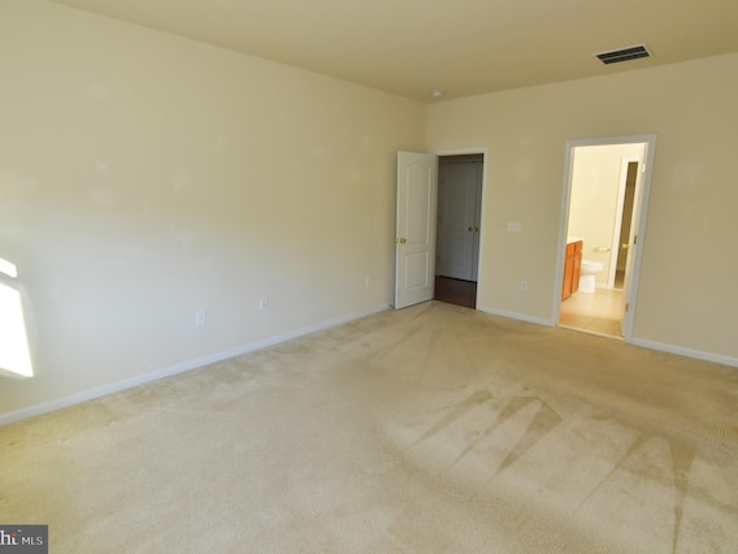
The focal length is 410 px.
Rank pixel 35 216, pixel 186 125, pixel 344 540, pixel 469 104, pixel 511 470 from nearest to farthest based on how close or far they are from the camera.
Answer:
pixel 344 540
pixel 511 470
pixel 35 216
pixel 186 125
pixel 469 104

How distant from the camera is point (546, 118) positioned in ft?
15.3

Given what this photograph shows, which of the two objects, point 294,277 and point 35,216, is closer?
point 35,216

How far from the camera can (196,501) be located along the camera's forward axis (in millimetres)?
2131

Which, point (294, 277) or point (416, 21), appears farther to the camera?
point (294, 277)

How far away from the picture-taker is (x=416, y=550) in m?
1.83

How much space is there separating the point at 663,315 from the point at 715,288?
502 mm

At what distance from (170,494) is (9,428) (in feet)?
4.85

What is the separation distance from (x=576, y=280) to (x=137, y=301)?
5.92 m

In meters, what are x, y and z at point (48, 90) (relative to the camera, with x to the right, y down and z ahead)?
(-2.10, -1.23, 2.75)

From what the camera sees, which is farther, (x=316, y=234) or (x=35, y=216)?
(x=316, y=234)

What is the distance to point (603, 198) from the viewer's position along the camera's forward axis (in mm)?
6582

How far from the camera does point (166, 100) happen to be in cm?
328

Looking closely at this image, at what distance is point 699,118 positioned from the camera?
3733 mm

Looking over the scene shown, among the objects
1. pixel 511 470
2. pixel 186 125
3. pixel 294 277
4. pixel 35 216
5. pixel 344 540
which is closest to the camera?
pixel 344 540

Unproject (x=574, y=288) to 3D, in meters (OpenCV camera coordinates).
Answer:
(3.22, 0.17, 6.44)

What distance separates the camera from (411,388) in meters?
3.37

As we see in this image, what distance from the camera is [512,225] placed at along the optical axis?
5.14 meters

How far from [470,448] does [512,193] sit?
3.45m

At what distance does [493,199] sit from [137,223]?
3971 millimetres

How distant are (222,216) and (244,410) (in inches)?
68.0

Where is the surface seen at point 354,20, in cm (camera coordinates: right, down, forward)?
(-10, -180, 291)

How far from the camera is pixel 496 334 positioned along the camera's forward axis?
4.65 metres
